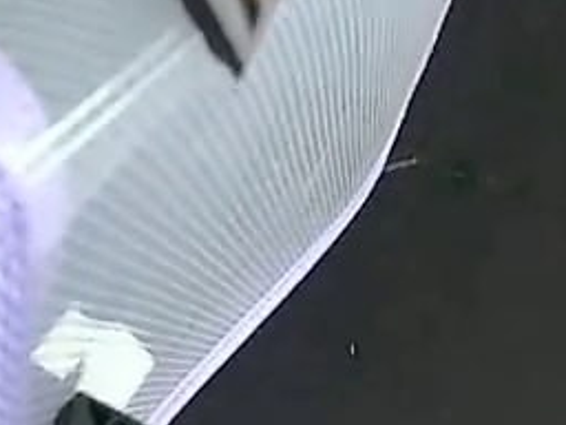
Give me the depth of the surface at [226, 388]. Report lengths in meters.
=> approx. 0.302 meters
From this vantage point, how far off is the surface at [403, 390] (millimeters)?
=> approx. 341 millimeters
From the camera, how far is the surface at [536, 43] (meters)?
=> approx. 0.309 meters
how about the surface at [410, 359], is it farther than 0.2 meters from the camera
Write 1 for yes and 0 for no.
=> 1
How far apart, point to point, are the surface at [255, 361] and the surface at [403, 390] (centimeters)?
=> approx. 6.3 centimeters
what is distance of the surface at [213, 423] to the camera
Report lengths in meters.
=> approx. 0.305 meters
